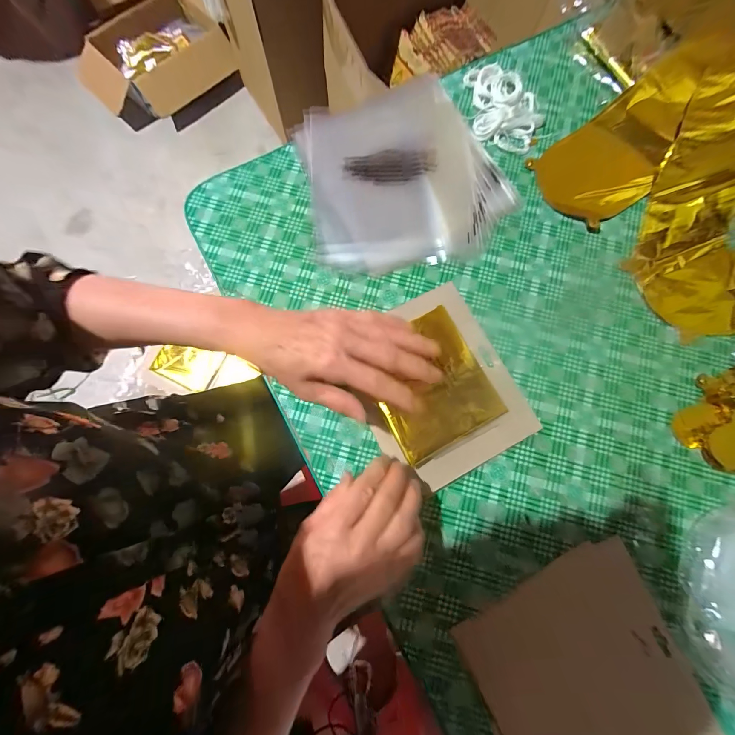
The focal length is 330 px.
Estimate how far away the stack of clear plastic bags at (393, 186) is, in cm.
40.9
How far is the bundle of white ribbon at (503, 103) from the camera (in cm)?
43.6
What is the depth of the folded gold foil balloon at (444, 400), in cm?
36.1
